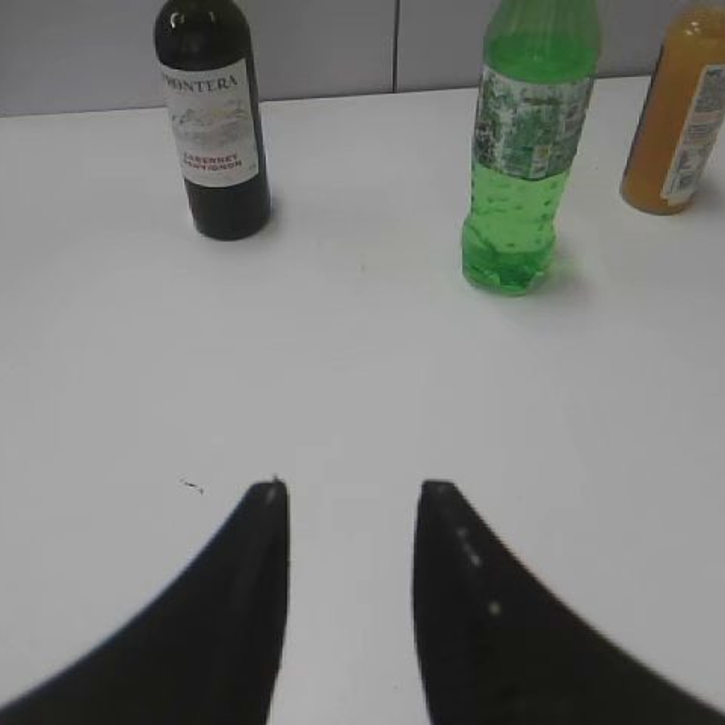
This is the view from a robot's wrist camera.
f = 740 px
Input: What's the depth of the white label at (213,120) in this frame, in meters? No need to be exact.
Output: approx. 0.48 m
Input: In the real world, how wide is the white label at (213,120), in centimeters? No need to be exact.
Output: approx. 5 cm
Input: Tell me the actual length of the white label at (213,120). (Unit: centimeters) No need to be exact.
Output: approx. 8 cm
